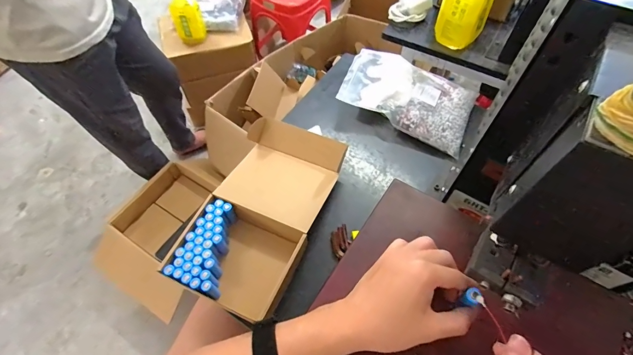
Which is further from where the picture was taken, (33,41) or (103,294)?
(103,294)

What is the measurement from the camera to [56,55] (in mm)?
702

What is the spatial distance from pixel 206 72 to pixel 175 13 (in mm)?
254

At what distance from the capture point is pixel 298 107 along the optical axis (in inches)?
26.98

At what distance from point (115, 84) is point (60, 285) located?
83.3cm

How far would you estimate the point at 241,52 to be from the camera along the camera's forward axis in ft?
4.570

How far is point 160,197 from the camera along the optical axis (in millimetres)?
1171

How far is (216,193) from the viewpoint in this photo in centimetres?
51.2

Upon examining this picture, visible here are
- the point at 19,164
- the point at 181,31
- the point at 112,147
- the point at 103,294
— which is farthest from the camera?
the point at 19,164

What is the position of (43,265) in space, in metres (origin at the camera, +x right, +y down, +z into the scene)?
(-1.032, 0.333, 1.250)

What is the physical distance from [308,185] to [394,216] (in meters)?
0.173

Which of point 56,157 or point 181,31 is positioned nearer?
point 181,31

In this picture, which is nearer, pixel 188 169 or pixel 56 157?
pixel 188 169

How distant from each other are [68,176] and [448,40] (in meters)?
1.607

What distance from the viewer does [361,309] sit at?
295mm

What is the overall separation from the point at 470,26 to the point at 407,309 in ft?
1.950

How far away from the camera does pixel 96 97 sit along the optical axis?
847 mm

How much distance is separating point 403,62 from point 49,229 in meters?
1.463

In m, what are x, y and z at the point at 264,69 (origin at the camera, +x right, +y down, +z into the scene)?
(-0.170, -0.355, 1.087)

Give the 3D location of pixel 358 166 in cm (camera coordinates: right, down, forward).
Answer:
(7.6, -2.1, 60.6)

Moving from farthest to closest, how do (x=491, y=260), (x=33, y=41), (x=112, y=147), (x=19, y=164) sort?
(x=19, y=164), (x=112, y=147), (x=33, y=41), (x=491, y=260)

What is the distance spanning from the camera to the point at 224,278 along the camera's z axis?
1.639 feet

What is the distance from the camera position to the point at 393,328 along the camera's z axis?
0.290 metres
